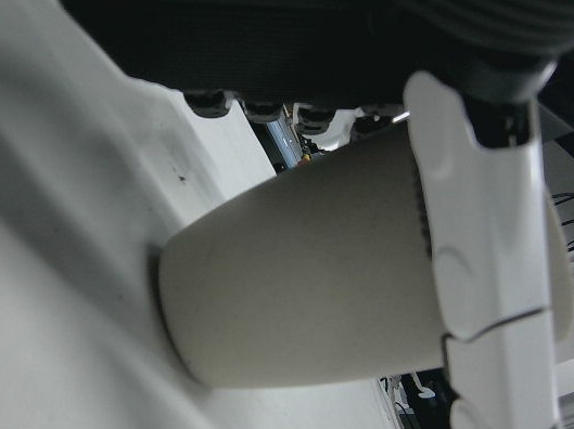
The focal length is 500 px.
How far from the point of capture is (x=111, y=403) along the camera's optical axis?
110mm

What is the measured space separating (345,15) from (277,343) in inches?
3.05

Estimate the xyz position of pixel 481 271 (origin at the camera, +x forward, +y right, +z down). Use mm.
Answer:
(83, 32, 9)

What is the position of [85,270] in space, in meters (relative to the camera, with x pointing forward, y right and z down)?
(0.122, -0.050, 0.014)

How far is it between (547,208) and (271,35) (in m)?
0.06

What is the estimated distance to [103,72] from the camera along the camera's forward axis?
0.19m

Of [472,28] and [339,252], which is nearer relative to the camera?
[472,28]

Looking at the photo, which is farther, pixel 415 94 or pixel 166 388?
pixel 166 388

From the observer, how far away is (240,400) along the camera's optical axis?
187mm

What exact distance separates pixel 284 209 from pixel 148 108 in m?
0.13

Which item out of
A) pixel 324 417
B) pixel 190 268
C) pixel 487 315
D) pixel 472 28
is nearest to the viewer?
pixel 472 28

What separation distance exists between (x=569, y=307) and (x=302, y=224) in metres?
0.06

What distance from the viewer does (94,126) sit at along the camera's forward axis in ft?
0.53

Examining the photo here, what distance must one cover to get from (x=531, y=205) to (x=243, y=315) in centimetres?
7.1

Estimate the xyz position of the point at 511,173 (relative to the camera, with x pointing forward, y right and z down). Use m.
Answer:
(0.077, 0.034, -0.006)

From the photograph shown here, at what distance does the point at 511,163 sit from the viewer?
7.6cm

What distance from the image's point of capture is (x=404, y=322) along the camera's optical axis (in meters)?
0.11

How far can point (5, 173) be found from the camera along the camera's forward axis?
107mm

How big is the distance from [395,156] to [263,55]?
1.59 inches

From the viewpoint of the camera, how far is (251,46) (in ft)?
0.28

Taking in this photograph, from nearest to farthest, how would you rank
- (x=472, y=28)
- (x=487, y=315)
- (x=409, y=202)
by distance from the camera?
(x=472, y=28) → (x=487, y=315) → (x=409, y=202)

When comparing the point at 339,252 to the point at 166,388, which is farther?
the point at 166,388

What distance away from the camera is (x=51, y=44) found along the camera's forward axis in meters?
0.15
